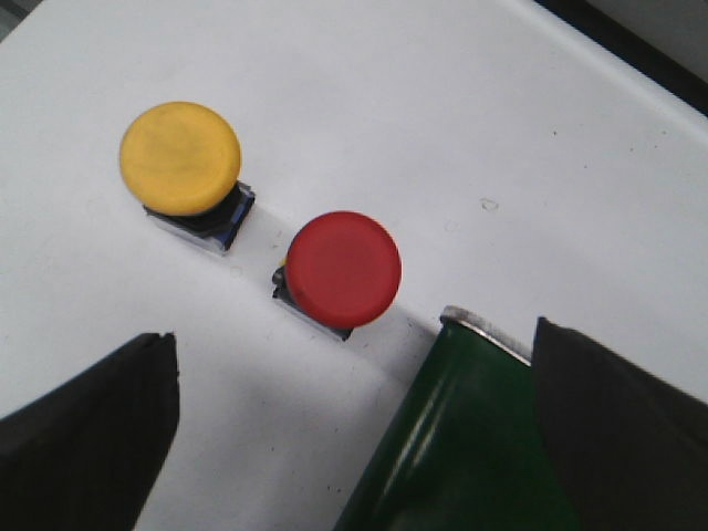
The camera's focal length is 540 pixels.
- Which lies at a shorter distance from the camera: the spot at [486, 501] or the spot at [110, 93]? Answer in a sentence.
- Between the spot at [110, 93] and the spot at [486, 501], the nearer to the camera turns out to be the spot at [486, 501].
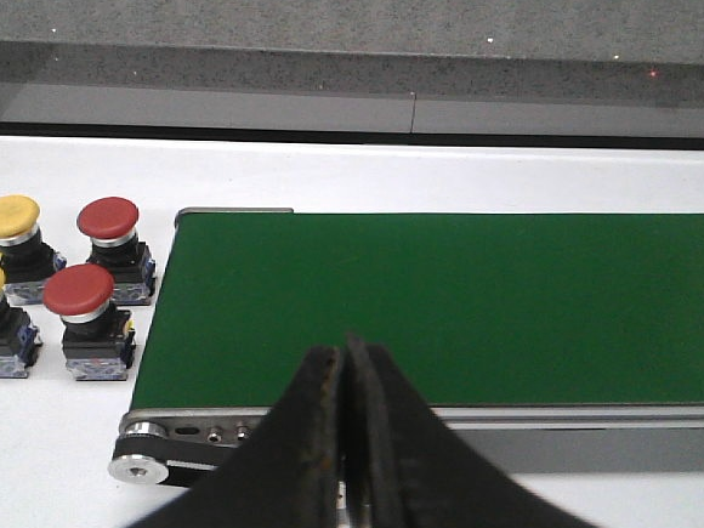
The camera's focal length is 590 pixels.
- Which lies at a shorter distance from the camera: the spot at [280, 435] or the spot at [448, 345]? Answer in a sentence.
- Between the spot at [448, 345] and the spot at [280, 435], the nearer to the camera turns out to be the spot at [280, 435].
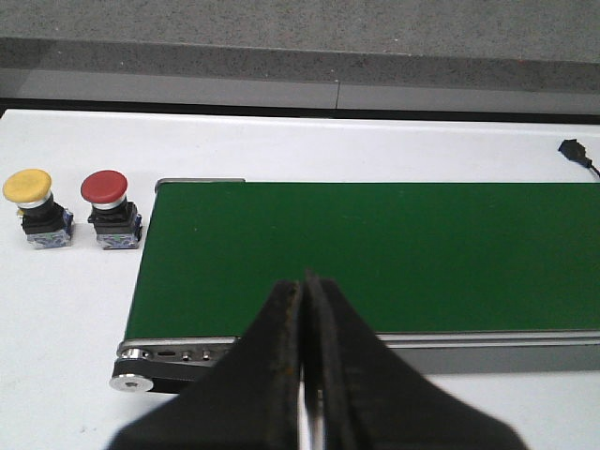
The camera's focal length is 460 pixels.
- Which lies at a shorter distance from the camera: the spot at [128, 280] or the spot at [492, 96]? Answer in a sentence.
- Between the spot at [492, 96] and the spot at [128, 280], the nearer to the camera turns out to be the spot at [128, 280].
